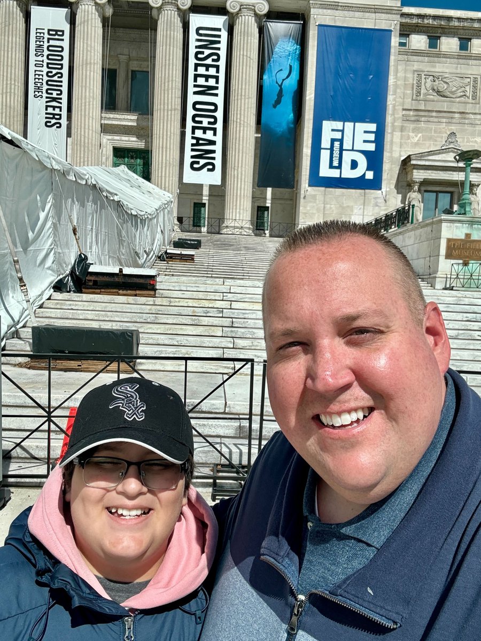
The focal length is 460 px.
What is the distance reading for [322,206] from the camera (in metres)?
29.9

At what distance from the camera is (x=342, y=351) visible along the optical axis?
1.16 metres

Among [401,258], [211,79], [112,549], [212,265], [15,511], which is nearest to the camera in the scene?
[401,258]

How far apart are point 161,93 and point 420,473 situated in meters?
33.3

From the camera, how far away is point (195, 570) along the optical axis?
5.39 ft

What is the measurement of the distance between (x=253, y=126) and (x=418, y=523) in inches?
1272

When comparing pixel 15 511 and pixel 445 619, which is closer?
pixel 445 619

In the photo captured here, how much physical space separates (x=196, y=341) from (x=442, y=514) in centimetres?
776

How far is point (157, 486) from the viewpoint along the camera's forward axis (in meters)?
1.65

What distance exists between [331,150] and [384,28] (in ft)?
28.4

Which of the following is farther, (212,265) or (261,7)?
(261,7)

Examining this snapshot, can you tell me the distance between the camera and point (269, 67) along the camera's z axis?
1174 inches

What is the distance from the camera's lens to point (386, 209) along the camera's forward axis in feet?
97.5

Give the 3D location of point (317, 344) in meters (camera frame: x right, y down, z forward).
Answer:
(0.20, 0.06, 1.18)

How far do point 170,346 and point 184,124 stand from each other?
31.8m

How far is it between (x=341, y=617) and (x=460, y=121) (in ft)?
123

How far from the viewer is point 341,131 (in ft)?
94.0

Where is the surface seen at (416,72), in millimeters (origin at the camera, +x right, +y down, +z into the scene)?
(12240, -17308, 32312)

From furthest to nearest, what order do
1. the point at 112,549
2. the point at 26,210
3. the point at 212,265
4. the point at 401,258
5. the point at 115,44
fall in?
the point at 115,44, the point at 212,265, the point at 26,210, the point at 112,549, the point at 401,258

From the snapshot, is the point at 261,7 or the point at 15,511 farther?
the point at 261,7

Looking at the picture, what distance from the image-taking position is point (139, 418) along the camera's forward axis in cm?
164

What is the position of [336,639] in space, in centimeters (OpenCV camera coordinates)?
(24, 79, 115)

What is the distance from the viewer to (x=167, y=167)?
30.4m
